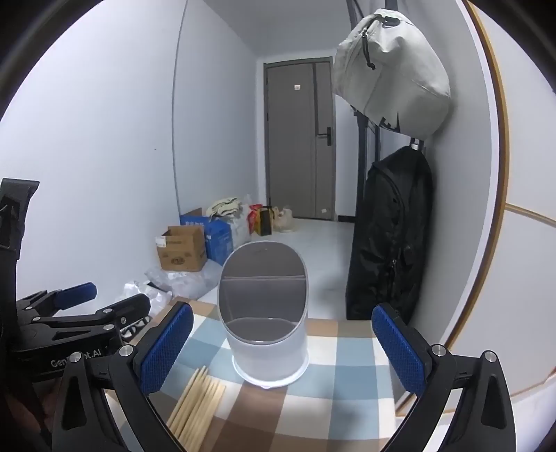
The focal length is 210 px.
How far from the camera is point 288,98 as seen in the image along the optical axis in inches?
84.43

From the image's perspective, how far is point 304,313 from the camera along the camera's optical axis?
22.8 centimetres

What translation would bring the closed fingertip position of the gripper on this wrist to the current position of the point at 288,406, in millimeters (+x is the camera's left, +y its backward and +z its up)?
(-4, -90, -179)

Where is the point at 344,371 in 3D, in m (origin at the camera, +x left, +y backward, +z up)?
(-0.090, -0.268, -0.194)

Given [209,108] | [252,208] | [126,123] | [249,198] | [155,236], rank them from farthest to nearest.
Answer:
[249,198] → [252,208] → [209,108] → [155,236] → [126,123]

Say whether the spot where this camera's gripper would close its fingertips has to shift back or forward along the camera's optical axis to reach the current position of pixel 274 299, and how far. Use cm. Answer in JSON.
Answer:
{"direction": "forward", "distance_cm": 14.0}

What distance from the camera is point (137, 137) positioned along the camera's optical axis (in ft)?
2.927

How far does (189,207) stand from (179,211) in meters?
0.110

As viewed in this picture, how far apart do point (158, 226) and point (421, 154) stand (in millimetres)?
1345

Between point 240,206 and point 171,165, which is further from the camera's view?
point 240,206

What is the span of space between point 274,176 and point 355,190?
0.995 meters

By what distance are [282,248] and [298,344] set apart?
0.126 meters

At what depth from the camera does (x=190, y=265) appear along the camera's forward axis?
1135 millimetres

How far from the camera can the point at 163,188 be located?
117.2cm

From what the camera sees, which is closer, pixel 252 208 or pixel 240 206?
pixel 240 206

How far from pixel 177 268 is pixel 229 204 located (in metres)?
0.606

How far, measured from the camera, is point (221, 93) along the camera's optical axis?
1559 millimetres

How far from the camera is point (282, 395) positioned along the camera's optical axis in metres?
0.237

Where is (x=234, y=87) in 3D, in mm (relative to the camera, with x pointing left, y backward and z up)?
(503, -1720, 1553)

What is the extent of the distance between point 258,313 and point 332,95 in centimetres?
250.7

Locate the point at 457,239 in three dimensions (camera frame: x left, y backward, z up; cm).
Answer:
(-27.8, -26.1, 0.4)

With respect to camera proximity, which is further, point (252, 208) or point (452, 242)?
point (252, 208)

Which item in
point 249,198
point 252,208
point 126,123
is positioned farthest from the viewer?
point 249,198

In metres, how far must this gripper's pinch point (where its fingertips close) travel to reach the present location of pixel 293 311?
0.154

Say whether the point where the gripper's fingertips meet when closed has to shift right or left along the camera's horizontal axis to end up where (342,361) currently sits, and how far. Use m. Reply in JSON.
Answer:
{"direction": "right", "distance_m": 0.089}

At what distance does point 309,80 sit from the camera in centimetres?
198.0

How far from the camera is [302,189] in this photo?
2.526 m
